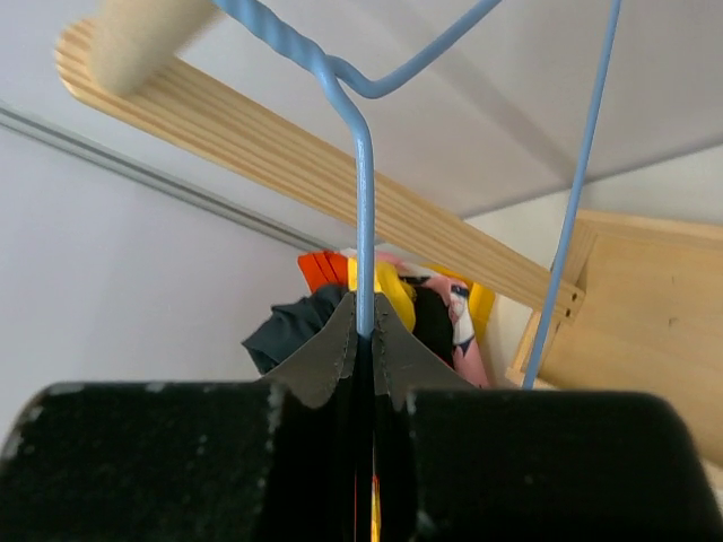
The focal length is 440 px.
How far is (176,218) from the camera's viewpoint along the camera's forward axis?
0.833 metres

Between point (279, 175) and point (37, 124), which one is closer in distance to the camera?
point (279, 175)

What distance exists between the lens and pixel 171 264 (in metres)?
0.814

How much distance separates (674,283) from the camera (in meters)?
0.490

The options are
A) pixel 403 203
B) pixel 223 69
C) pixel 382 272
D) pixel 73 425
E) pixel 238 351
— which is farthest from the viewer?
pixel 238 351

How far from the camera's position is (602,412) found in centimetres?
3.6

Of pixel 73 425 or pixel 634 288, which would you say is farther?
pixel 634 288

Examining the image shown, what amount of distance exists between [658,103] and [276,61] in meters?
0.374

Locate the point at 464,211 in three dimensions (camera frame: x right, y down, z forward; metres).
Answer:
(0.148, -0.102, 0.655)

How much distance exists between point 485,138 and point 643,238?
22.1cm

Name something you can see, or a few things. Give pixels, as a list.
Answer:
- blue hanger (364, 225)

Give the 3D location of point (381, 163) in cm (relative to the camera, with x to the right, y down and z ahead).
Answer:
(2.2, -14.9, 56.4)

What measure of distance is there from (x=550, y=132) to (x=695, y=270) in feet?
0.714

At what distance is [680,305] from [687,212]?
0.364ft

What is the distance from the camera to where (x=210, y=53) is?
0.443 m

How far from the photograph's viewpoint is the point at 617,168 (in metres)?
0.517

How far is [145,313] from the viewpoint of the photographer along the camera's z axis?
0.772 metres

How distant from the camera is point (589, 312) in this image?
550 mm
